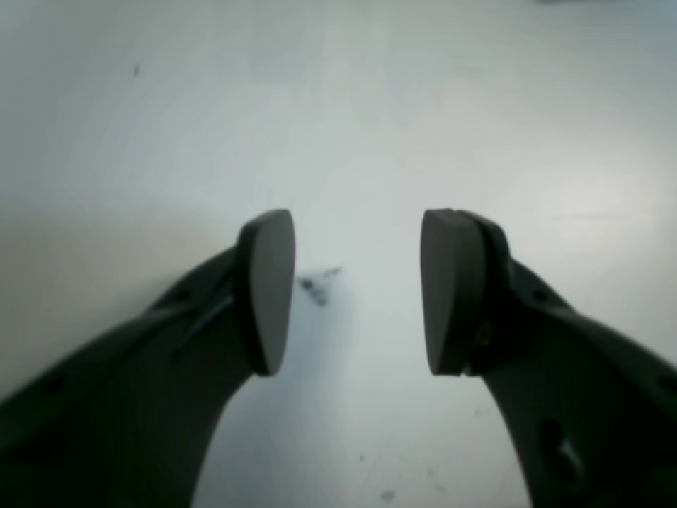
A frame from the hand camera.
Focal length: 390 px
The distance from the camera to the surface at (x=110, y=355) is 63 millimetres.
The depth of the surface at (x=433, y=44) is 160 millimetres.
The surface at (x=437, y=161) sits 155 millimetres from the camera.
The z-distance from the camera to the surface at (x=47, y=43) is 172 millimetres.
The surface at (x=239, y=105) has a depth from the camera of 162 millimetres.
